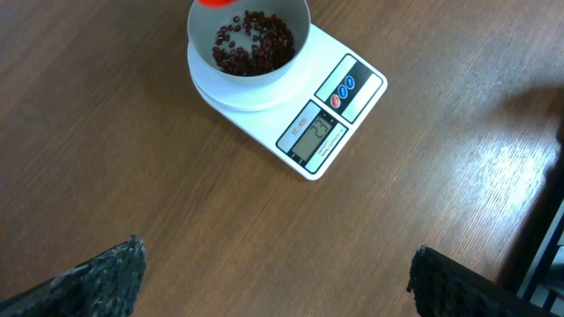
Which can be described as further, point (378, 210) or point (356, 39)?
point (356, 39)

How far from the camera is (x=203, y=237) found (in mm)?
321

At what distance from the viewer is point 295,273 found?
12.24 inches

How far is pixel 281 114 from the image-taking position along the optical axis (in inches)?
12.70

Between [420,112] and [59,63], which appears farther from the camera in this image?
[59,63]

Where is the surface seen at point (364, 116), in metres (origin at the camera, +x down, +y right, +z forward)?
(-0.049, 0.095, 0.330)

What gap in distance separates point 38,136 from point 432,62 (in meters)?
0.500

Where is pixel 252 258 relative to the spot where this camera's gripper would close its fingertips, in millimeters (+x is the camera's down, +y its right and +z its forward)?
(76, -32, 220)

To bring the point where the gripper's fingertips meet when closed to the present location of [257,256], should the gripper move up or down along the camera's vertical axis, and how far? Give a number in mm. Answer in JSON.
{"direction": "down", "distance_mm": 74}

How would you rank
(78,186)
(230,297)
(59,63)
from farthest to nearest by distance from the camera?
(59,63) → (78,186) → (230,297)

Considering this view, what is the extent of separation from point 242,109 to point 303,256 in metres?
0.175

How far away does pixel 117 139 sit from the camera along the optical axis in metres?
0.347

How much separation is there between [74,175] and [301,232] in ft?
0.914

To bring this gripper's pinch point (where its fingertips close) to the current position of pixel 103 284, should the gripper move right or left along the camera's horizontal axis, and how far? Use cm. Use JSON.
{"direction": "left", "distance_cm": 4.6}

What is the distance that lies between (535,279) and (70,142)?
54.2 cm

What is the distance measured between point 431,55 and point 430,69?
0.065 ft

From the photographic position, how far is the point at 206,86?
1.036 feet

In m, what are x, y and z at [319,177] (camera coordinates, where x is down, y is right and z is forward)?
(0.020, 0.041, 0.317)

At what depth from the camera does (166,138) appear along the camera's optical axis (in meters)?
0.346

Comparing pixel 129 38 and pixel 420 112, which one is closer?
pixel 420 112

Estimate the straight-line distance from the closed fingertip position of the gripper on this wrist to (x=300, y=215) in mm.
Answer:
231

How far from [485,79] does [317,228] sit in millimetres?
277

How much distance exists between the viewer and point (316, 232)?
31.9cm

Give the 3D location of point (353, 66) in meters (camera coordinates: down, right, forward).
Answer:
(-0.109, 0.084, 0.336)

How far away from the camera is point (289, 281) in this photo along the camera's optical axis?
309mm

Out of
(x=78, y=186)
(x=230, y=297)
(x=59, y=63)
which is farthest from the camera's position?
(x=59, y=63)

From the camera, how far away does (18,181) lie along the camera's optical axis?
34.0cm
